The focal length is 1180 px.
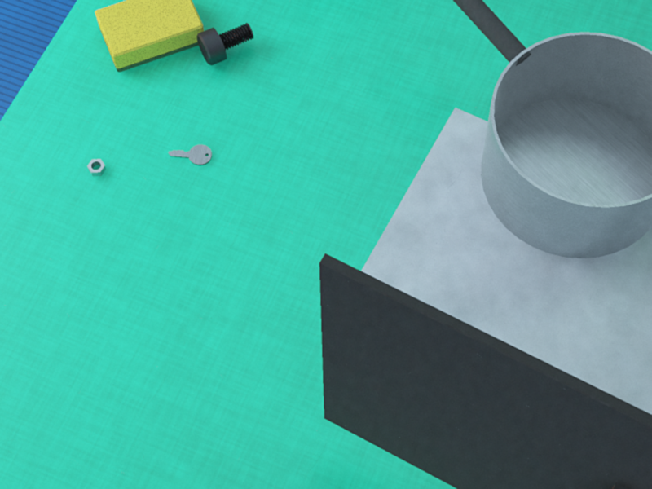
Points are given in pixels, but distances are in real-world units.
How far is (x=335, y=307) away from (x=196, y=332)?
38.0 cm

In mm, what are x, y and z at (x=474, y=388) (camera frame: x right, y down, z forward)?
(102, 99, 809)

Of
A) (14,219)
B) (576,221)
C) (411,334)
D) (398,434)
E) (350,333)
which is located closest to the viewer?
(411,334)

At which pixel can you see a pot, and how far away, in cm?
(569, 139), 125.8 cm

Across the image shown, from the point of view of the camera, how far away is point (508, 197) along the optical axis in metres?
1.165

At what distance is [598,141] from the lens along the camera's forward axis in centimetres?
125.6

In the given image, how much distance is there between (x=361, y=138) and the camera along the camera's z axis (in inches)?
49.93

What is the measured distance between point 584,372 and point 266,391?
309 millimetres

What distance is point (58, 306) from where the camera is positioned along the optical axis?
1183 millimetres

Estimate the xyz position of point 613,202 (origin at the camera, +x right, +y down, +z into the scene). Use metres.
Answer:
(0.298, -0.044, 1.223)

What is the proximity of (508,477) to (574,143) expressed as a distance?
454mm

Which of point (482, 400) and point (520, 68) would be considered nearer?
point (482, 400)

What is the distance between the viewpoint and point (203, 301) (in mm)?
1184

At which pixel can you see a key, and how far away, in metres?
(195, 155), 1.257 metres

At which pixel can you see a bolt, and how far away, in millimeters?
(222, 41), 1294 millimeters

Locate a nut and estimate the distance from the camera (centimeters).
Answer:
[96, 163], 125.2 centimeters

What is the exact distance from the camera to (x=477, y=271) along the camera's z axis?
1.194m

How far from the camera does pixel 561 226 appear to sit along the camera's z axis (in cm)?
114.3

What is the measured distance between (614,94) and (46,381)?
657 mm

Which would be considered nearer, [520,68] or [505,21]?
[520,68]

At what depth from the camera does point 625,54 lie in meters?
1.194
